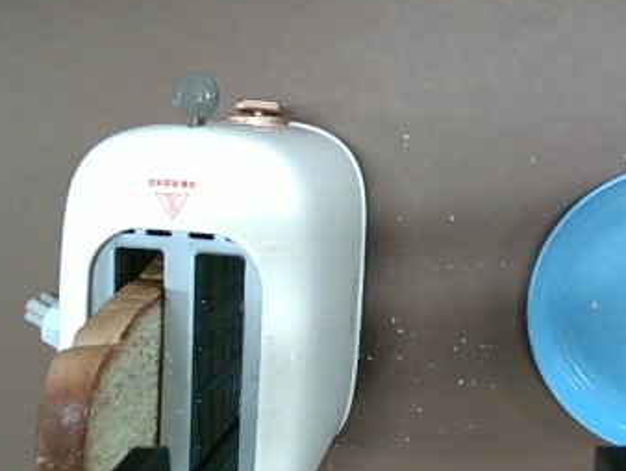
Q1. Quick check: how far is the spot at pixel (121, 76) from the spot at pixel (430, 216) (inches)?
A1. 9.5 in

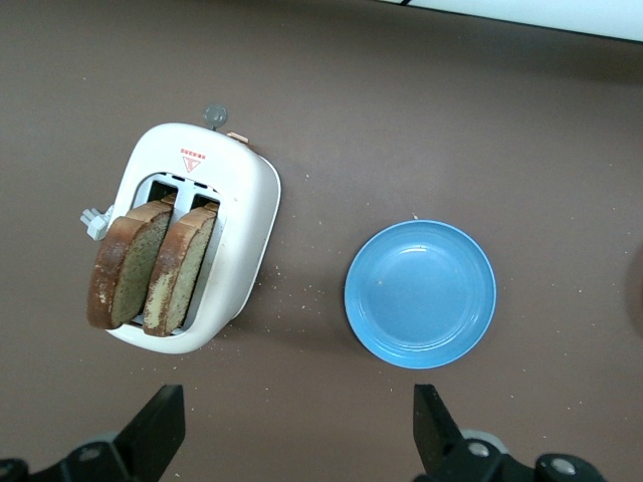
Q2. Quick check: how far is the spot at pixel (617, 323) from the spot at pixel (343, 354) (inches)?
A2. 15.1 in

